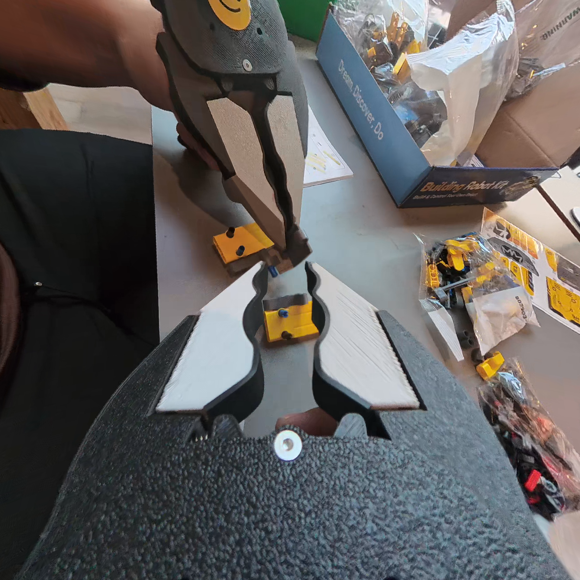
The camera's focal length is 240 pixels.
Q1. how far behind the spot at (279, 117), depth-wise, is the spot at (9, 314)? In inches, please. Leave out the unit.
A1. 1.9

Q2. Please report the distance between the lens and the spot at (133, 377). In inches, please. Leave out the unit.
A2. 2.8

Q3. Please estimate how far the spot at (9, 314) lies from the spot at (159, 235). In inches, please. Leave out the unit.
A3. 6.1

